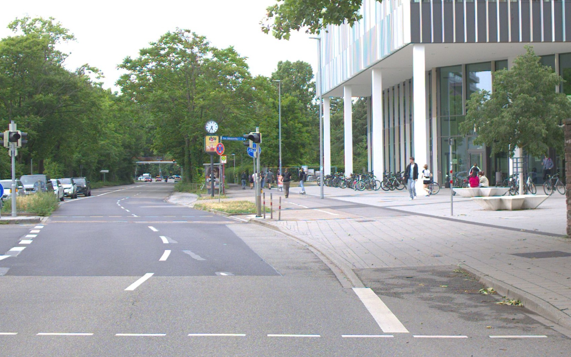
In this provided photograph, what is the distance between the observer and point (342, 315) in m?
12.8

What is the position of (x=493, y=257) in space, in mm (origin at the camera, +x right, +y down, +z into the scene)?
(3520, 1316, 19752)

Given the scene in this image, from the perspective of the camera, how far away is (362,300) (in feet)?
46.8

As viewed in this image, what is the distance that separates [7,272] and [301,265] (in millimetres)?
4918

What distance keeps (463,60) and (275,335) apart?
64.0 metres

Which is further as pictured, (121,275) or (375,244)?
(375,244)

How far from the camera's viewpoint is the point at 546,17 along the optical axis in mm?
62619

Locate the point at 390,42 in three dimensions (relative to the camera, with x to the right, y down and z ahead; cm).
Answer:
(634, -816, 7036)

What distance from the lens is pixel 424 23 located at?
2452 inches

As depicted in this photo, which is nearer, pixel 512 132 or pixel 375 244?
pixel 375 244

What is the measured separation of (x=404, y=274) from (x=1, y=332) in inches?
307

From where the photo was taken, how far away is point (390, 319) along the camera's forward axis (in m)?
12.4

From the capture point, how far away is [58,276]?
1742cm

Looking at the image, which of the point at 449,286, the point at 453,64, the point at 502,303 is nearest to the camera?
the point at 502,303

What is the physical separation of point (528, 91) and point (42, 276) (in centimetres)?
3207

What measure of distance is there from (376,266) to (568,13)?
4683 cm

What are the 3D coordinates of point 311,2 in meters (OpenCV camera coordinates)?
(0.41, -2.69, 18.03)

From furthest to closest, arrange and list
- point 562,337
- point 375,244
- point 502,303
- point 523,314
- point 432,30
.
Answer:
point 432,30, point 375,244, point 502,303, point 523,314, point 562,337

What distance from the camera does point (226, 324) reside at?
1193 centimetres

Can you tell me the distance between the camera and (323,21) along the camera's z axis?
18497 millimetres

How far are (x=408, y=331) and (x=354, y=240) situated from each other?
48.7ft

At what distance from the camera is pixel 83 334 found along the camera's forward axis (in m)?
11.1

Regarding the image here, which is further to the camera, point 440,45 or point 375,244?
point 440,45
